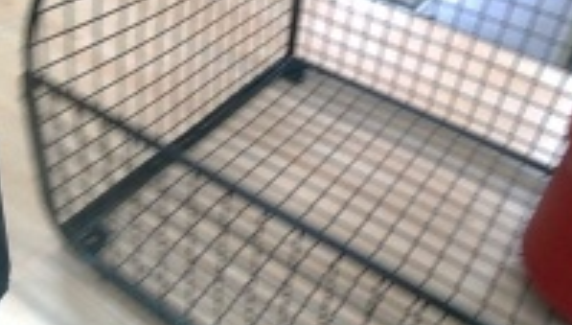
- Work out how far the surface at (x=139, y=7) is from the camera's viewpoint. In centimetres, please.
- roughly 46.0 centimetres
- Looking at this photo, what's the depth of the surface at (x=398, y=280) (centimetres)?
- roughly 17.3 centimetres
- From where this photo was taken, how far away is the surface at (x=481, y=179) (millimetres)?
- roughly 355 millimetres
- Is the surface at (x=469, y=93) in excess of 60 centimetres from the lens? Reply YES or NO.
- NO
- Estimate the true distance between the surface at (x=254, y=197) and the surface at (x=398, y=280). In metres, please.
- roughly 0.047 metres
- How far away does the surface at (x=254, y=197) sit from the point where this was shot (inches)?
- roughly 7.3 inches
